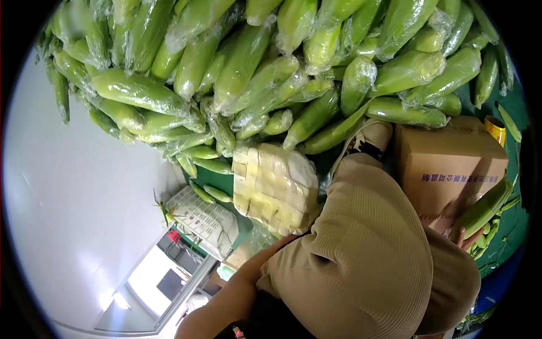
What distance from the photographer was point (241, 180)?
603 millimetres

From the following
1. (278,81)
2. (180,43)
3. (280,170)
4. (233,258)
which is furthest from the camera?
(233,258)

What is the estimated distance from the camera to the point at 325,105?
36.9cm

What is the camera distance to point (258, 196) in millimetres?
594

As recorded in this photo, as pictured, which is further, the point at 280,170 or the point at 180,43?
the point at 280,170

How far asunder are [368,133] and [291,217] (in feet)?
1.11

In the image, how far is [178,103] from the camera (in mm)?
285

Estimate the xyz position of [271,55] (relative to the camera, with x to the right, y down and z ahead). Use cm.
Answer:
(0.5, -20.5, 26.3)

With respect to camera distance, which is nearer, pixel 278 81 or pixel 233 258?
pixel 278 81

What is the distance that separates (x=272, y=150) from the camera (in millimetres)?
494

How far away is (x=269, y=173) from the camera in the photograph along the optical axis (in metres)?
0.54

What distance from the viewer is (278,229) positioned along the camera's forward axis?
1.867ft

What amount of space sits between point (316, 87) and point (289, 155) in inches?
8.08

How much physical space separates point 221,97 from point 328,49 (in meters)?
0.20

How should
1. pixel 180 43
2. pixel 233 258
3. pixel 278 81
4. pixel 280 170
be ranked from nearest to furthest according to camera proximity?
1. pixel 180 43
2. pixel 278 81
3. pixel 280 170
4. pixel 233 258

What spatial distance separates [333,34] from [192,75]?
9.74 inches

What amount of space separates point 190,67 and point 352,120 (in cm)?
35.3

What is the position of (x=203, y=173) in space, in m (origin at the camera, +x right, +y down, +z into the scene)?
(-0.428, 0.023, 1.090)

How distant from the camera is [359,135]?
40.3 cm

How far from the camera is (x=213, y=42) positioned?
21.3 centimetres

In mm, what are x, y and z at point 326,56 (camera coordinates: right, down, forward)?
(92, -181, 223)

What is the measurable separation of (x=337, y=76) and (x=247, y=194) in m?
0.47
